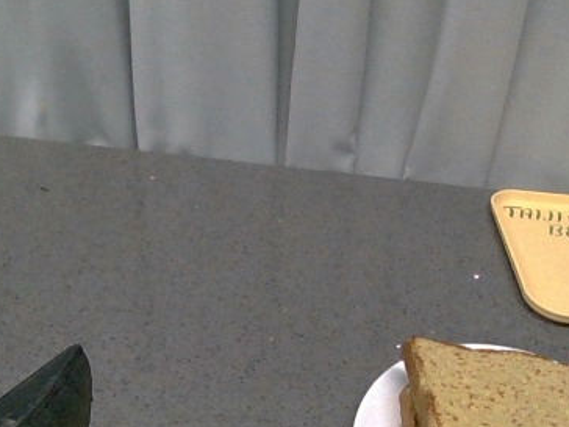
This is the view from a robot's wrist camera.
<question>From the camera, how far is point [71, 74]? [centimeters] A rough figure will do. Write numbers in words.</question>
<answer>Seventy-four centimetres.</answer>
<question>Depth comparison between point [125, 240] and point [141, 315]: which is farther?</question>
<answer>Point [125, 240].</answer>
<question>depth of point [538, 77]
[centimeters] A rough figure will do. Write numbers in words.</question>
<answer>Sixty-seven centimetres.</answer>
<question>Checking: how far is point [354, 61] from my camera right now? [centimeters] A rough figure will do. Write numbers in words.</question>
<answer>Sixty-eight centimetres.</answer>
